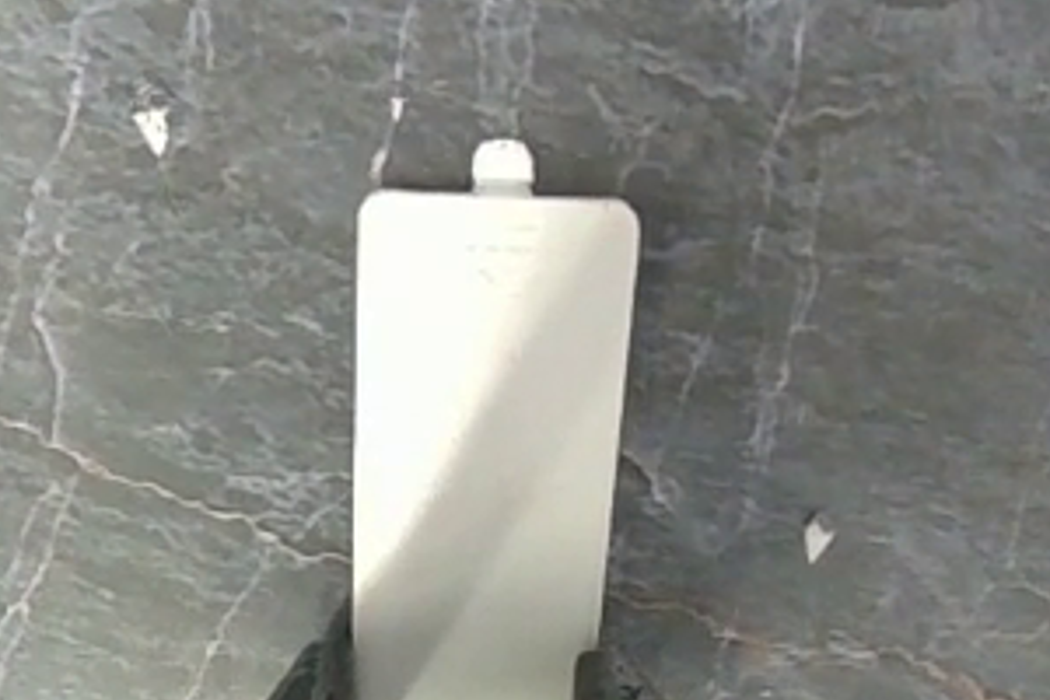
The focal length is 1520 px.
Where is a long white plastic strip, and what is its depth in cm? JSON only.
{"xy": [498, 267], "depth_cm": 13.2}
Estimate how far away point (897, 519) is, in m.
0.146
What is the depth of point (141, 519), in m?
0.144
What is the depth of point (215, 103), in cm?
12.6
